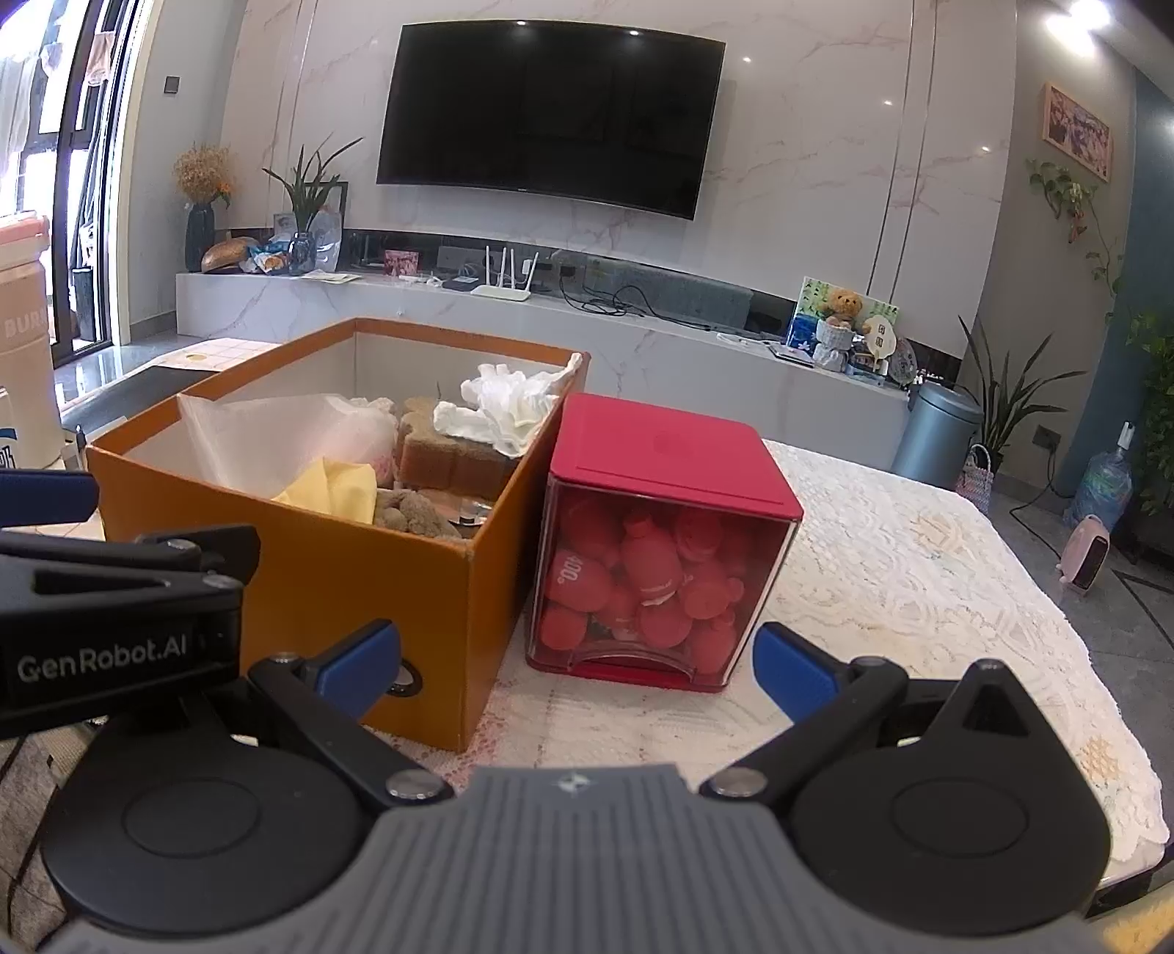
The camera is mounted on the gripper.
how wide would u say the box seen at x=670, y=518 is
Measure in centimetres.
11.1 centimetres
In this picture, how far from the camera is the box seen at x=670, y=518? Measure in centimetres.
23.9 centimetres
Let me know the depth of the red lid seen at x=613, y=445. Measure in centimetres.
26.2 centimetres
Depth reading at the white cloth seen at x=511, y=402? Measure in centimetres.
33.8 centimetres
